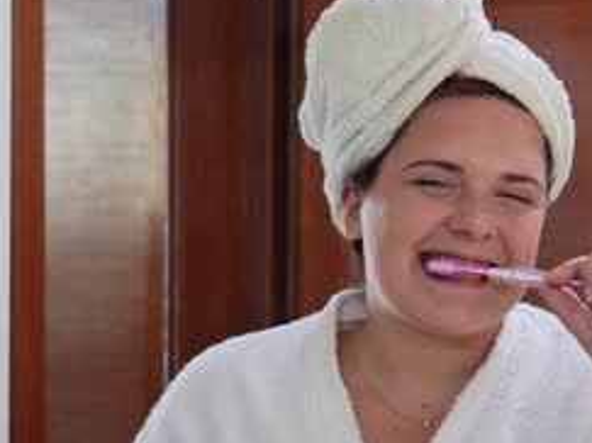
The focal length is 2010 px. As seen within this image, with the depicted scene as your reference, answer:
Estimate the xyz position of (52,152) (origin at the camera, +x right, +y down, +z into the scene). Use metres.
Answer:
(-0.15, -0.04, 1.23)

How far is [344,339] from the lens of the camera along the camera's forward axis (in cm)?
115

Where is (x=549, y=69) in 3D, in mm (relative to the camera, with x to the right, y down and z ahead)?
(133, -80, 1088)

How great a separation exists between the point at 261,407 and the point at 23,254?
20cm

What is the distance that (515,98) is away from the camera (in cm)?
111

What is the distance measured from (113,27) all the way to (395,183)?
20 centimetres

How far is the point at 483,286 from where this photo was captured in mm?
1122

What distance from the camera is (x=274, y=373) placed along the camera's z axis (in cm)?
116

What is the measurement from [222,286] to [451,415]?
15 cm

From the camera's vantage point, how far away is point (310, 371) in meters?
1.15

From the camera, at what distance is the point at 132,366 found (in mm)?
1196

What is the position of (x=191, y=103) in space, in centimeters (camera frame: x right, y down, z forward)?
(-6, -7, 116)

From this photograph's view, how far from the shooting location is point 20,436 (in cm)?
125

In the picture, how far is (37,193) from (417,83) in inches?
10.4

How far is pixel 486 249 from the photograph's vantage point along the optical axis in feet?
3.68

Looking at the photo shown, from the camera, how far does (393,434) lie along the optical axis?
113 cm

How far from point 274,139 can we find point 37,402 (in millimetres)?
245

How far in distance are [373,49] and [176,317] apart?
195 millimetres
